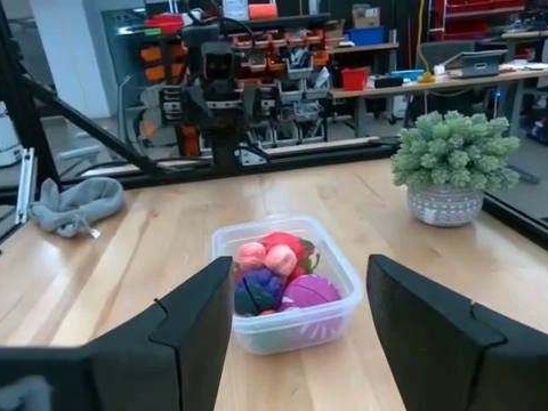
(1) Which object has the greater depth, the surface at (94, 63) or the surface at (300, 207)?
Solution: the surface at (94, 63)
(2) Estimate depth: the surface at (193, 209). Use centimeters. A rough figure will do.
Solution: 64cm
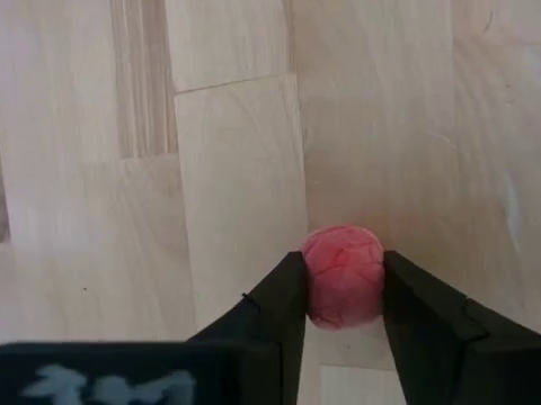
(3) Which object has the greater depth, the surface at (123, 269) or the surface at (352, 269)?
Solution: the surface at (123, 269)
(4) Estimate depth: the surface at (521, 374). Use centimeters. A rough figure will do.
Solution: 4cm
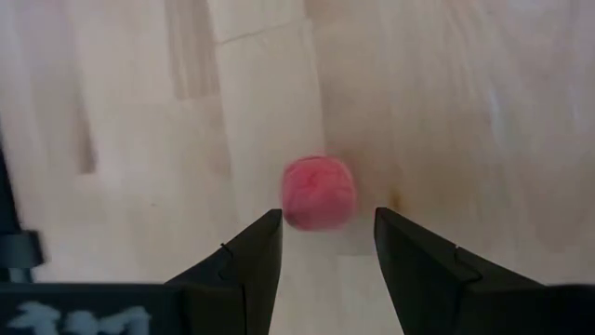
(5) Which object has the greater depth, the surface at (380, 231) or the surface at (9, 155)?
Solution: the surface at (9, 155)
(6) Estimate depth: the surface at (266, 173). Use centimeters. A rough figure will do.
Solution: 14cm
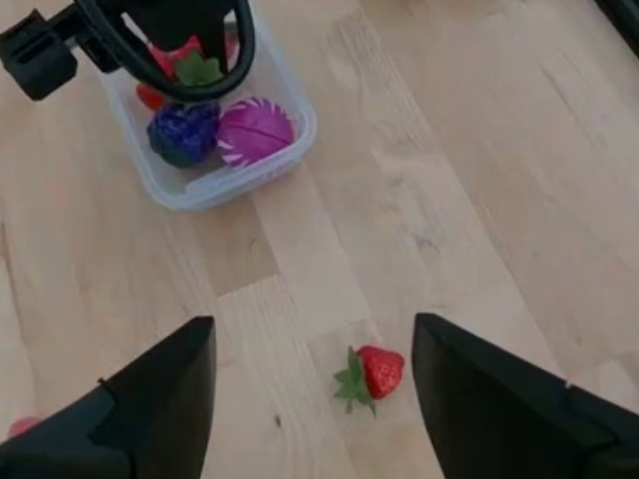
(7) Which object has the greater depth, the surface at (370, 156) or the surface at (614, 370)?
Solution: the surface at (370, 156)
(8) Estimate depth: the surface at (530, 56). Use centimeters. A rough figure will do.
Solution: 43cm
